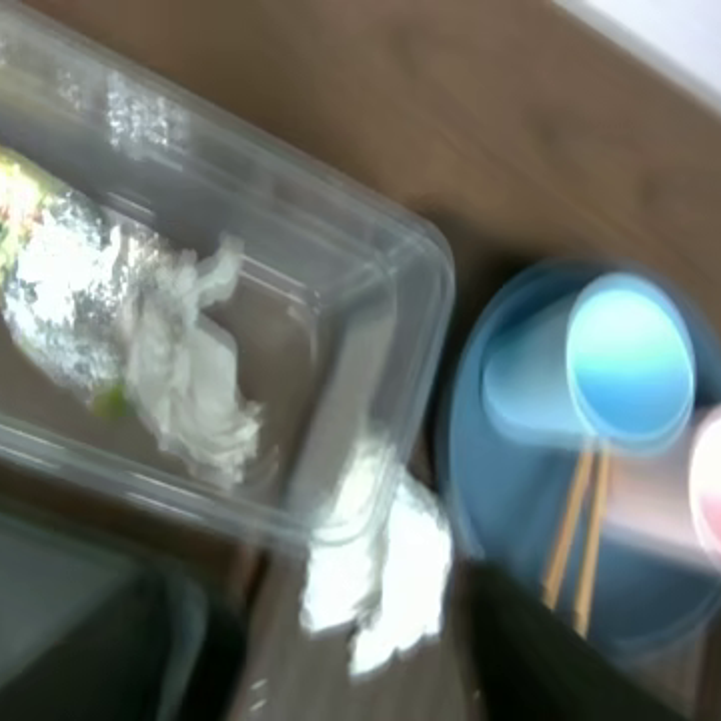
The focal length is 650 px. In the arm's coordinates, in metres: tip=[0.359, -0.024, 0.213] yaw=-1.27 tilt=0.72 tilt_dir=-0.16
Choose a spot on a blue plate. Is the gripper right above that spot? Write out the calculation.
Blue plate: pixel (503, 479)
Where the gripper would land: (135, 513)
Error right in the picture ~ 0.198 m
Error up in the picture ~ 0.017 m
Picture right, in the arm's axes = (cos(yaw), sin(yaw)) = (cos(-1.27), sin(-1.27)) = (0.296, -0.955)
Picture up, in the arm's axes = (-sin(yaw), cos(yaw)) = (0.955, 0.296)
Move = error right * picture right + error up * picture up = 0.198 * (0.296, -0.955) + 0.017 * (0.955, 0.296) = (0.075, -0.184) m
New position = tip + move = (0.359, -0.024) + (0.075, -0.184) = (0.434, -0.208) m
Length of the move = sqrt(0.075**2 + (-0.184)**2) = 0.199 m
Lined up (within 0.02 m)? 0.199 >= 0.02, so no
